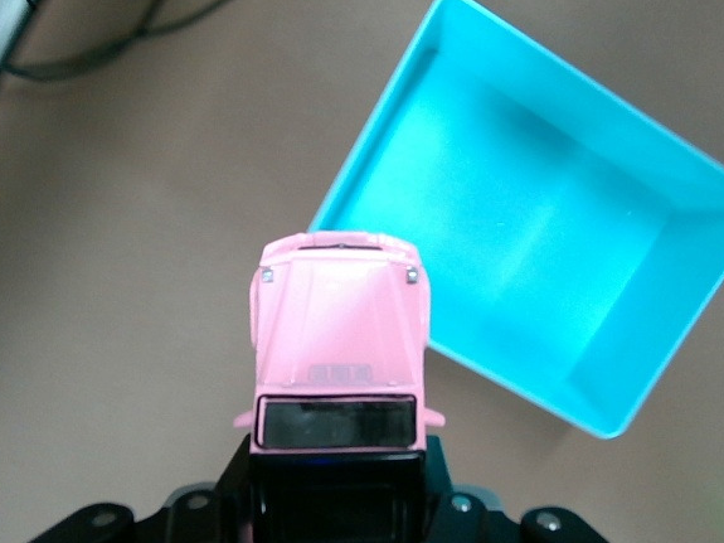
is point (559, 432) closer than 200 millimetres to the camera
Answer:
no
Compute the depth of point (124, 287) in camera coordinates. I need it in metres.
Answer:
0.486 metres
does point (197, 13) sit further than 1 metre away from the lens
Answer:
no
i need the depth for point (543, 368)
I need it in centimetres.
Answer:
50.9 centimetres
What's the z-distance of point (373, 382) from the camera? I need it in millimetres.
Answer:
132 millimetres
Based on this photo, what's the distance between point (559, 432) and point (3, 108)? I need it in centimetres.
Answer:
64.1 centimetres
